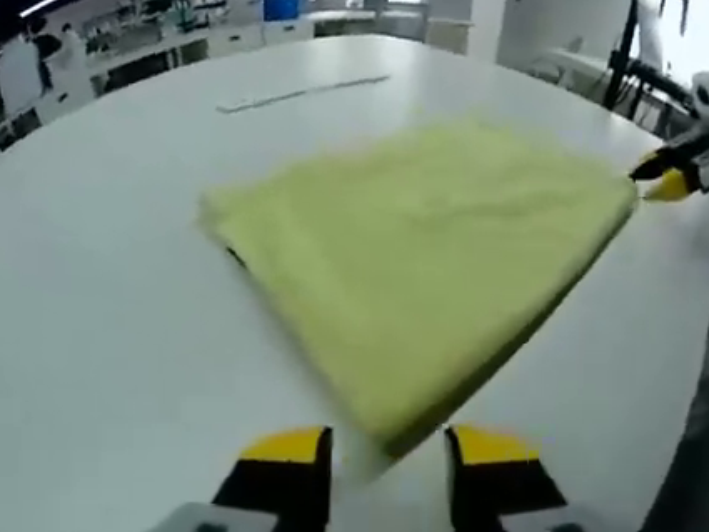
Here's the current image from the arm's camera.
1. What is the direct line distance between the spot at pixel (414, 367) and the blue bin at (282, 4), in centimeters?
roughly 282.6 centimeters
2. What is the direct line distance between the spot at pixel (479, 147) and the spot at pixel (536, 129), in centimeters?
roughly 15.2 centimeters
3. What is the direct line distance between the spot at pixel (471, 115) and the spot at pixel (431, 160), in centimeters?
roughly 17.3 centimeters
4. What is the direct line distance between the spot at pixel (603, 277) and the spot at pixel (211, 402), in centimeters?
roughly 25.7 centimeters
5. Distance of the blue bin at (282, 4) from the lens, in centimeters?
Depth: 206.1 centimeters.
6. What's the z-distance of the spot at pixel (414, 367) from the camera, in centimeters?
15.9 centimeters from the camera.
